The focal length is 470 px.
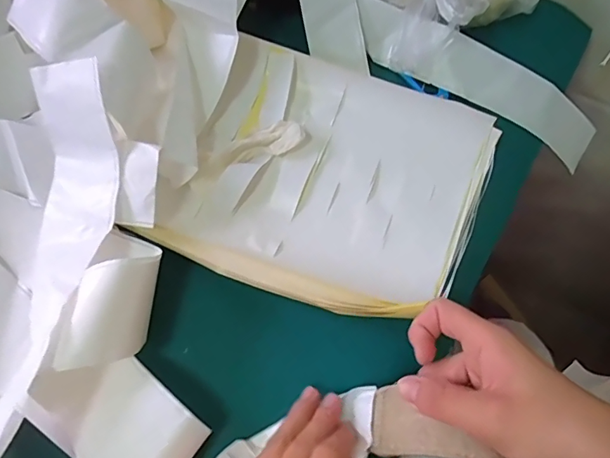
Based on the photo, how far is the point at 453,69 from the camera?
1.232 feet

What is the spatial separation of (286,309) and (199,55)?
21.3cm

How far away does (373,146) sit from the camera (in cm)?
36.5

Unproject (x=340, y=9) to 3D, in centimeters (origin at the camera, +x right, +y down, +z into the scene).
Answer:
(2.8, -17.7, 38.1)

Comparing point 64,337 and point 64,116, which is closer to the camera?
point 64,337

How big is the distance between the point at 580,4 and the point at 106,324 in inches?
18.17

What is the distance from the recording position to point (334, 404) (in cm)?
29.6

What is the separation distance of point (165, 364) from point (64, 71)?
216mm

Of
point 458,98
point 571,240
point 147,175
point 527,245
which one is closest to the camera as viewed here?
point 147,175

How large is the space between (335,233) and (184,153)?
0.125 metres

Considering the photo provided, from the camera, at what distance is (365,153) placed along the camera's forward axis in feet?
1.202

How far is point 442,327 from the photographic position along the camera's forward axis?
11.18 inches

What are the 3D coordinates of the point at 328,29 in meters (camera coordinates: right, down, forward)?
(0.019, -0.162, 0.382)

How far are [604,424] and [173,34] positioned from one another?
39.1 cm

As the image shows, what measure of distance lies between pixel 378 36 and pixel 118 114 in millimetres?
216

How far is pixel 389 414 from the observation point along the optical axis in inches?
11.02

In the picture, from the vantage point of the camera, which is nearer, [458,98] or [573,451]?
[573,451]

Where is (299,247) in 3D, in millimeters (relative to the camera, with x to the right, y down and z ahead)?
(-4, 14, 348)

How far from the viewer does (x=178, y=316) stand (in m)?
0.335

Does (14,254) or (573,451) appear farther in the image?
(14,254)

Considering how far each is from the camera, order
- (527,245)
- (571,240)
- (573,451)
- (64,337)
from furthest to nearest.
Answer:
(527,245) > (571,240) > (64,337) > (573,451)

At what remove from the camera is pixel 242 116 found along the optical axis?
0.384m

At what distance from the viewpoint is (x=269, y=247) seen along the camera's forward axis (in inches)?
13.49
